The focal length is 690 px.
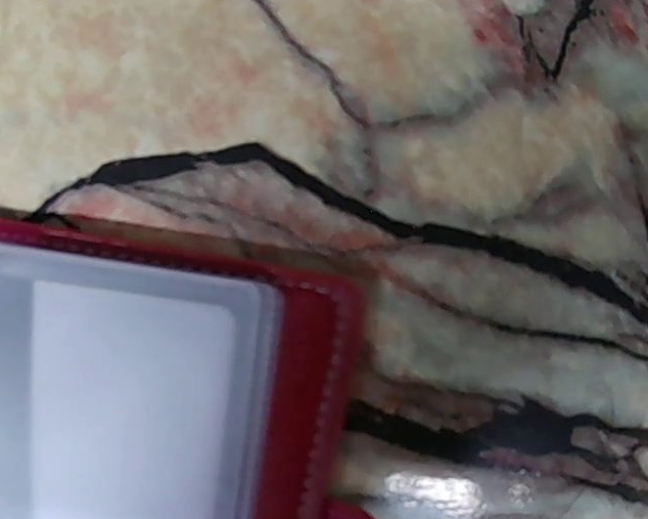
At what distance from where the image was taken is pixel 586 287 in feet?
0.39

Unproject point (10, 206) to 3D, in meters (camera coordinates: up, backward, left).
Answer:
(0.011, -0.118, 0.058)

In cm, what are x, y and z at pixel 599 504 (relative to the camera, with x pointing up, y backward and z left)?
(-4.8, -12.4, -5.7)

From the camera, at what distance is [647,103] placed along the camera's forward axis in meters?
0.11

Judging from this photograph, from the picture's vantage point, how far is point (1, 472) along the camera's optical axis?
11.6 cm

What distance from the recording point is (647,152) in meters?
0.11

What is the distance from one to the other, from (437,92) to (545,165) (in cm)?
2.2

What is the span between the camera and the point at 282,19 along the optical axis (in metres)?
0.11

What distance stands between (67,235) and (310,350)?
4.7cm

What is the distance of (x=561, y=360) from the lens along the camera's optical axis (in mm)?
120

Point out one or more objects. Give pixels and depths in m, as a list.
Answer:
- pale card [127,431]: 0.113 m

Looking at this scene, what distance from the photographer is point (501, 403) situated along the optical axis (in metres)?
0.12

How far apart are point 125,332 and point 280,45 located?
5.5cm

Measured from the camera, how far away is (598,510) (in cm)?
12.4
